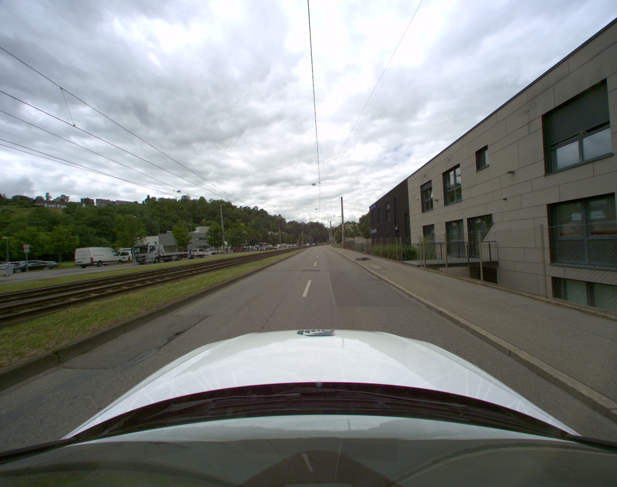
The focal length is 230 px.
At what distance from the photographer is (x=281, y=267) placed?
1475 centimetres

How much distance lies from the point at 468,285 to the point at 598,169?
5.51m

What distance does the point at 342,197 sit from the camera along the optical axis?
185 feet

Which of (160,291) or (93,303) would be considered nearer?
(93,303)

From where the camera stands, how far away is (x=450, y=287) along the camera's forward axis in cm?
696

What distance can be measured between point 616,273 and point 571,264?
126cm

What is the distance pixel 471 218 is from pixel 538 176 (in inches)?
182

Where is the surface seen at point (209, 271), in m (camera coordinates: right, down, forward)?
(-6.35, 1.77, 14.23)

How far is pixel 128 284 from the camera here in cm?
1014

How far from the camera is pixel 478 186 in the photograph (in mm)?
12624

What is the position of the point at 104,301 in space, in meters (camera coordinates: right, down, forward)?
(-5.81, 1.62, 6.42)

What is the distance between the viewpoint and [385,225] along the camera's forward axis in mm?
31110

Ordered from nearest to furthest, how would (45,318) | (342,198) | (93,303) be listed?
(45,318), (93,303), (342,198)

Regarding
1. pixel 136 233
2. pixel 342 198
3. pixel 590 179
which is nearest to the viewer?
pixel 590 179

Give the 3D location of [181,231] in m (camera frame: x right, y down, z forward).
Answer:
(-25.41, -2.02, 44.77)

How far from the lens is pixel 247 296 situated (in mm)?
6799

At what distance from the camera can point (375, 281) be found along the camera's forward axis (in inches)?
364

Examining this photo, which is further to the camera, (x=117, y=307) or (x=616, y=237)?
(x=616, y=237)

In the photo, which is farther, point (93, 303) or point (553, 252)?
point (553, 252)

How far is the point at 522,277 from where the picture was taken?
10165 millimetres

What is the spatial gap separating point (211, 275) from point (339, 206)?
1859 inches

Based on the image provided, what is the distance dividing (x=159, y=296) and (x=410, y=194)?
2150 centimetres

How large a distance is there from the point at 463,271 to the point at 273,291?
1261 centimetres
